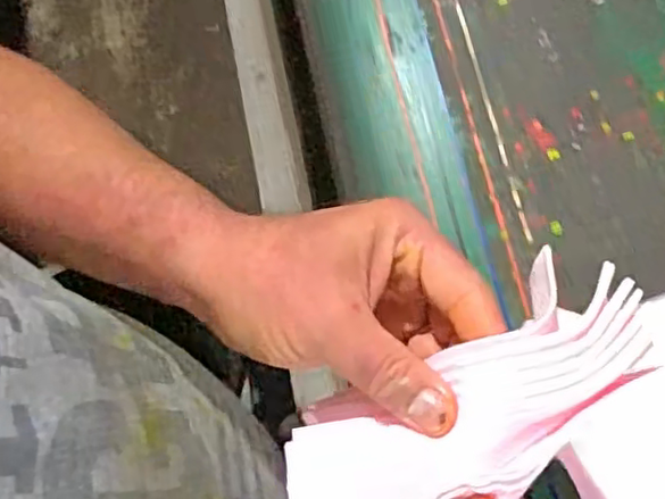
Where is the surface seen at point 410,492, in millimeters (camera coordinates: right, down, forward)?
(31, 93, 287)

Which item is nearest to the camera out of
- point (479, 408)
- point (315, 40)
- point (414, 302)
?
point (479, 408)

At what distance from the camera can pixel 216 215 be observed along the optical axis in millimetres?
322

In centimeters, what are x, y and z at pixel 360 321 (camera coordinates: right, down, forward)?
(1.2, 2.7, 28.6)

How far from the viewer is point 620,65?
0.515m

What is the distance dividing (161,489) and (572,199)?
329 mm

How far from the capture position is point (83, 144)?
1.169 feet

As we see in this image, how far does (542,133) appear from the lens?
20.15 inches

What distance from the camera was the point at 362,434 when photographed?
0.302 metres

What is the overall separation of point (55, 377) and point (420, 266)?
0.511 ft

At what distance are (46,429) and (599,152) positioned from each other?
39.7 centimetres

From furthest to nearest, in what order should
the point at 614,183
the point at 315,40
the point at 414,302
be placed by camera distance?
the point at 315,40, the point at 614,183, the point at 414,302

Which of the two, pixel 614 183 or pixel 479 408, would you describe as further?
pixel 614 183

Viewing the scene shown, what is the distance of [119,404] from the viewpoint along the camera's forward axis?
0.339 meters

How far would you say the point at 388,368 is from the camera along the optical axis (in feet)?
0.925

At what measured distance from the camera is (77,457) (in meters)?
0.302

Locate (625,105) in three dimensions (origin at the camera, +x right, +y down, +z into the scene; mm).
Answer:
(218, -107, 507)

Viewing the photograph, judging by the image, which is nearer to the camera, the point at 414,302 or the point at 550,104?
the point at 414,302

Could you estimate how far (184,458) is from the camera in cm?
35.8

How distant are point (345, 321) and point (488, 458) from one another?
0.075 m

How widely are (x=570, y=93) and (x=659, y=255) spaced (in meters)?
0.133

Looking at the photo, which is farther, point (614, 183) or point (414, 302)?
point (614, 183)

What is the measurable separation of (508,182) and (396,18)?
0.522ft
